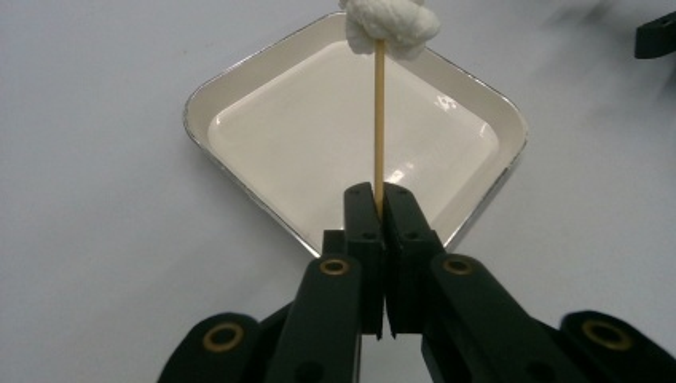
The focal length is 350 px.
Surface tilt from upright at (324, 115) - 89 degrees
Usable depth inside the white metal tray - 1.5 cm
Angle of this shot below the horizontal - 59 degrees
